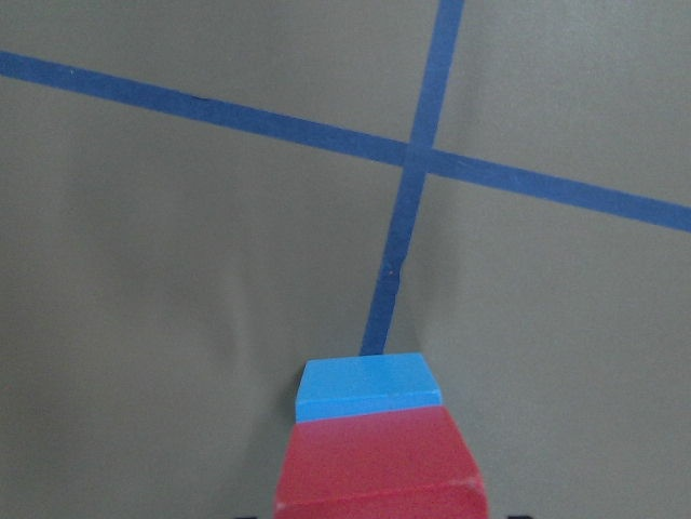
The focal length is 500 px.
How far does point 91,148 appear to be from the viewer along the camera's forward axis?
20.7 cm

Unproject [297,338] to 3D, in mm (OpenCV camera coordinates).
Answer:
(-20, 33, 213)

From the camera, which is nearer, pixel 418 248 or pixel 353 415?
pixel 353 415

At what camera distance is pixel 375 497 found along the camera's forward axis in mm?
125

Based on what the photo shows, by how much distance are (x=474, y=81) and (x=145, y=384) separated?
18.8 cm

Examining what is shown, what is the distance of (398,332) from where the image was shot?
21.3 centimetres

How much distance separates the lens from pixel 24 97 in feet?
0.67

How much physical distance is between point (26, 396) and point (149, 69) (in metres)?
0.15

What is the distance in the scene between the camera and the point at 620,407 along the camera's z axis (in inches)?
8.46

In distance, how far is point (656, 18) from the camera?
20.1 cm

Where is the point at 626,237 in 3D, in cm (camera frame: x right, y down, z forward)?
(11.7, -1.0, 20.8)

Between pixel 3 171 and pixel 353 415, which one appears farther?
pixel 3 171

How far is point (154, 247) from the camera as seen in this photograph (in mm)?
210

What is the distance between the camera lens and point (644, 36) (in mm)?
201

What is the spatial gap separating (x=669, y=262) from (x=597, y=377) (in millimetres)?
57

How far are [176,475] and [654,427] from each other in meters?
0.21

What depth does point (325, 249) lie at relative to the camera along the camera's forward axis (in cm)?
21.0

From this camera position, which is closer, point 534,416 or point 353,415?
point 353,415

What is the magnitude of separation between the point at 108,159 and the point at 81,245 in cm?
3.8

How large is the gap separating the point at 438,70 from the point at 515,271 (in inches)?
3.48

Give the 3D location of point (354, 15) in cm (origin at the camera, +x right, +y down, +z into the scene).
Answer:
(0.4, -9.9, 20.2)
